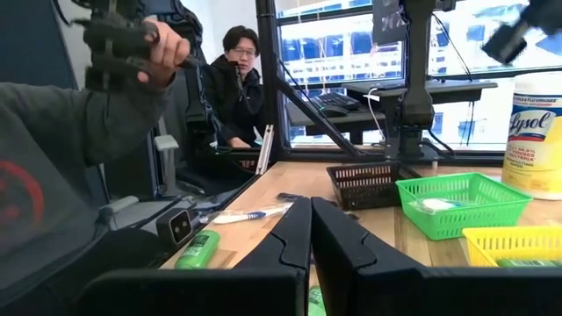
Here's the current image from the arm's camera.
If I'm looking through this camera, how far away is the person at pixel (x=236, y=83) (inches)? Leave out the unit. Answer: 64.9
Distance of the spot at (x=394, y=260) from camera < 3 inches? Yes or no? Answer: yes
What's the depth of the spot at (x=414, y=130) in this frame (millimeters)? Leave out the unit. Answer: 700
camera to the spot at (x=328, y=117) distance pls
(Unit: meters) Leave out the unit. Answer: 1.078
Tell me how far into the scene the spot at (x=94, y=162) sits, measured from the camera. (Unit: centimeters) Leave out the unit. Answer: 54.3
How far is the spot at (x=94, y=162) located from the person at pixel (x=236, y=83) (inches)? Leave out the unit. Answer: 47.0
